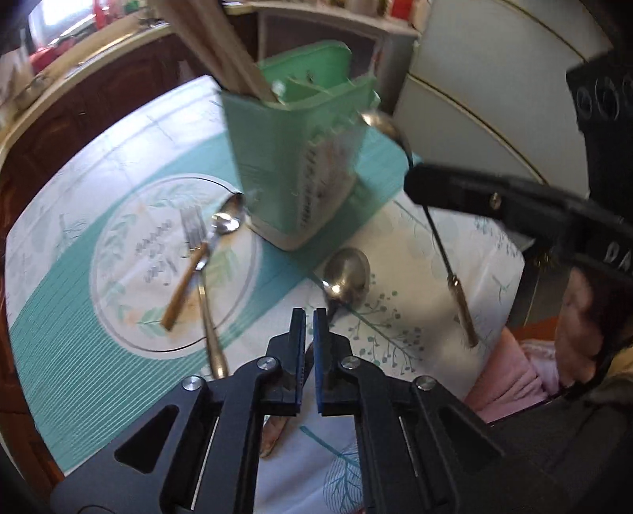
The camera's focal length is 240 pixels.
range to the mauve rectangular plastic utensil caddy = not in view
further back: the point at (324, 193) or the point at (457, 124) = the point at (457, 124)
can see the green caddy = YES
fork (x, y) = (194, 236)
